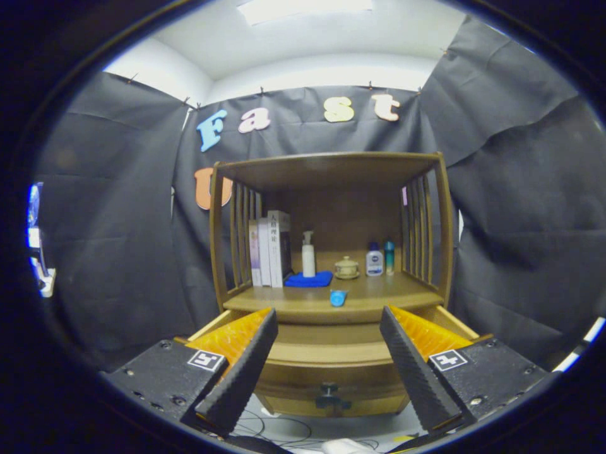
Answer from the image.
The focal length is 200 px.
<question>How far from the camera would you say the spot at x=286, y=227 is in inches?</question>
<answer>Looking through the camera, the spot at x=286, y=227 is about 27.1 in away.</answer>
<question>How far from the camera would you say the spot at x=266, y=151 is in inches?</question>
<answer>Looking through the camera, the spot at x=266, y=151 is about 44.8 in away.</answer>
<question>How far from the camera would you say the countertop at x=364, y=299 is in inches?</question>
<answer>Looking through the camera, the countertop at x=364, y=299 is about 17.8 in away.</answer>
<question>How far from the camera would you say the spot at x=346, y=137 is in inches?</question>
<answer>Looking through the camera, the spot at x=346, y=137 is about 44.8 in away.</answer>
